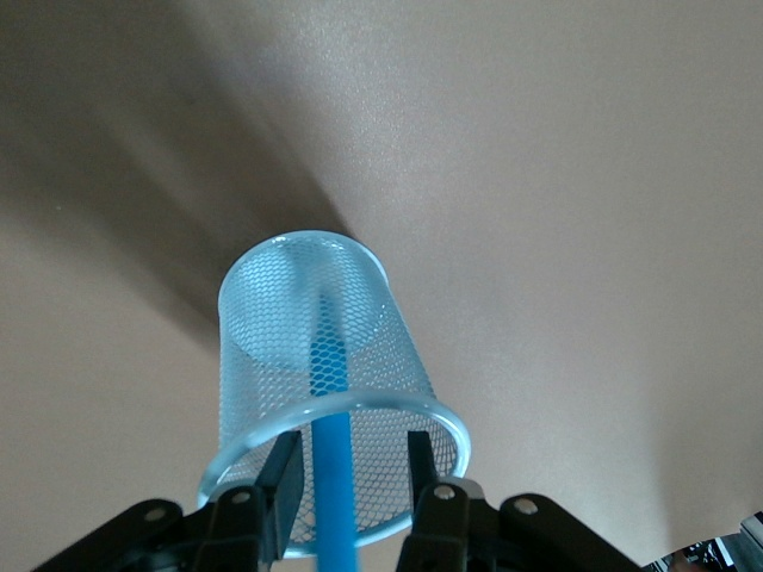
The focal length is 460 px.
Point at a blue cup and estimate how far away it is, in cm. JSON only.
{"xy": [312, 359], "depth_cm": 13.5}
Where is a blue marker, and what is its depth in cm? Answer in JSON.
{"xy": [328, 478], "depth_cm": 14.5}
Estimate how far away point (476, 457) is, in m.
0.336
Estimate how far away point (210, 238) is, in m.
0.186
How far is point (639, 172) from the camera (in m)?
0.220
